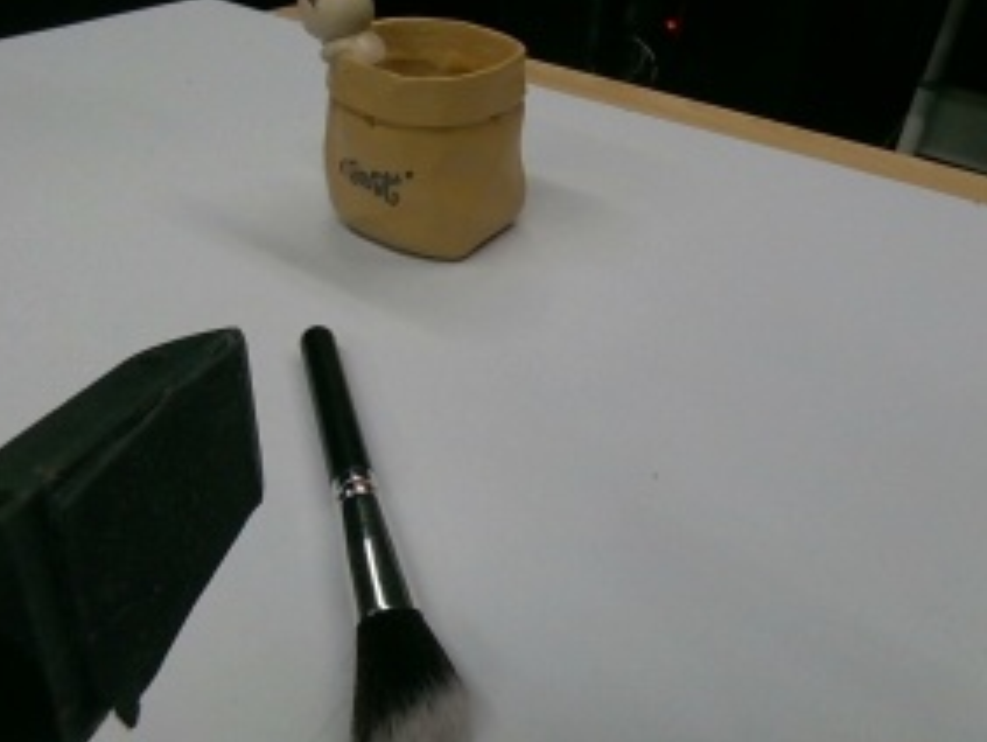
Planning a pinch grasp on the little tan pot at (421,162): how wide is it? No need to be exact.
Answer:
8 centimeters.
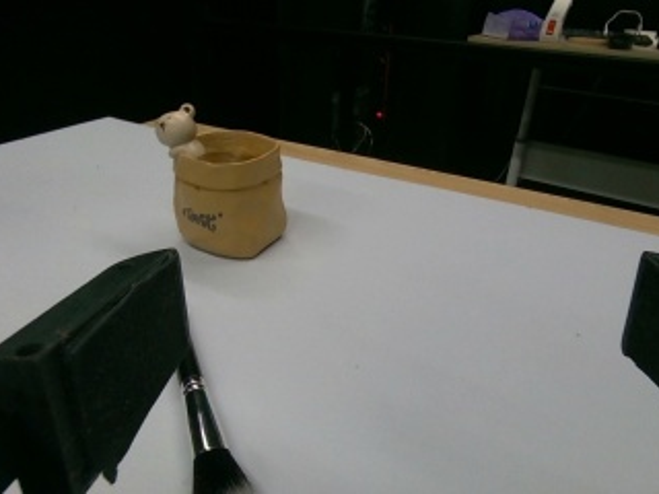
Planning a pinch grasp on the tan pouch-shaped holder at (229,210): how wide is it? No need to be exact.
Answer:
8 centimeters.
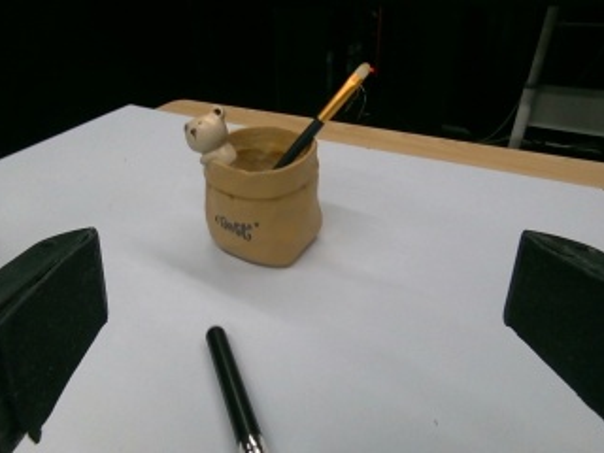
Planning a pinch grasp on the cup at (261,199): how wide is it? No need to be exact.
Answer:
8 centimeters.
